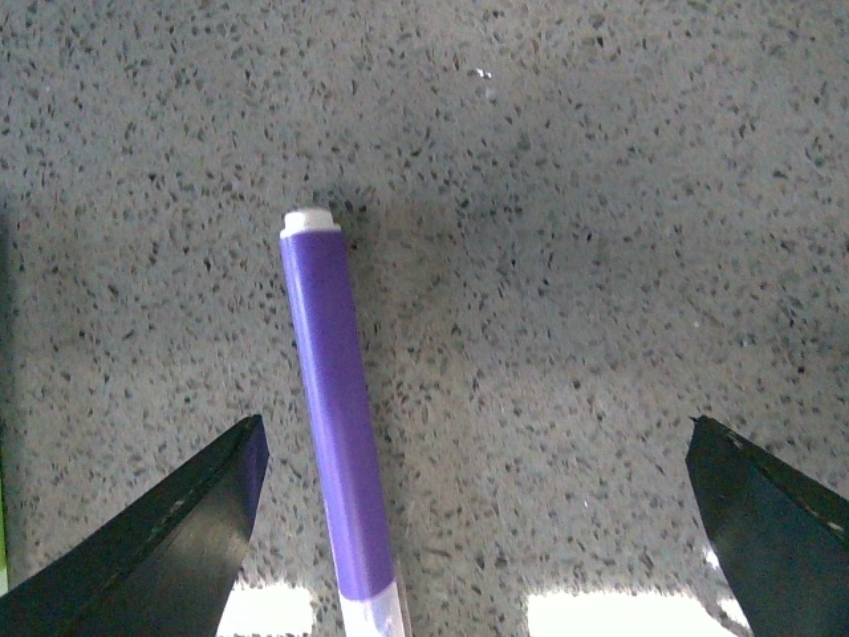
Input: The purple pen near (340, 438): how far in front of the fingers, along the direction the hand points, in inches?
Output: approximately 0.9 in
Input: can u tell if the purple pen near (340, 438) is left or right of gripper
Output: left
